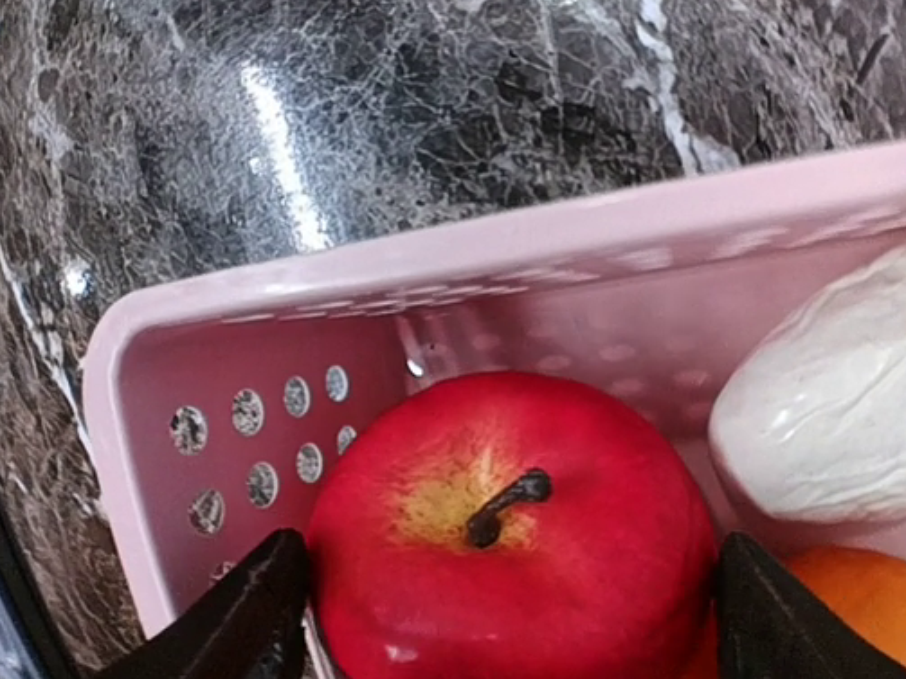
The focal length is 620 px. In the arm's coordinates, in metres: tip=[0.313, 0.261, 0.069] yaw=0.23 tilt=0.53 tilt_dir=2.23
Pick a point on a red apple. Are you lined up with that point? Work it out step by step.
Red apple: at (512, 532)
Spot straight below the gripper: (511, 568)
Gap right in the picture ≈ 0.003 m
Gap up in the picture ≈ 0.013 m
Picture right, in the arm's axes = (cos(yaw), sin(yaw)) = (cos(0.23), sin(0.23)) = (0.974, 0.228)
Picture up, in the arm's axes = (-sin(yaw), cos(yaw)) = (-0.228, 0.974)
Move = gap right × picture right + gap up × picture up = 0.003 × (0.974, 0.228) + 0.013 × (-0.228, 0.974) = (0.000, 0.013) m
New position = tip + move = (0.313, 0.261) + (0.000, 0.013) = (0.313, 0.274) m
Distance to move = √(0.000² + 0.013²) = 0.013 m
Lined up (within 0.02 m)? 0.013 < 0.02, so yes
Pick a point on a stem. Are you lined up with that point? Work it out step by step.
Stem: at (532, 487)
Spot straight below the gripper: (511, 568)
Gap right in the picture ≈ 0.006 m
Gap up in the picture ≈ 0.019 m
Picture right, in the arm's axes = (cos(yaw), sin(yaw)) = (cos(0.23), sin(0.23)) = (0.974, 0.228)
Picture up, in the arm's axes = (-sin(yaw), cos(yaw)) = (-0.228, 0.974)
Move = gap right × picture right + gap up × picture up = 0.006 × (0.974, 0.228) + 0.019 × (-0.228, 0.974) = (0.002, 0.020) m
New position = tip + move = (0.313, 0.261) + (0.002, 0.020) = (0.315, 0.281) m
Distance to move = √(0.002² + 0.020²) = 0.02010 m
Lined up (within 0.02 m)? 0.02010 ≥ 0.02, so no
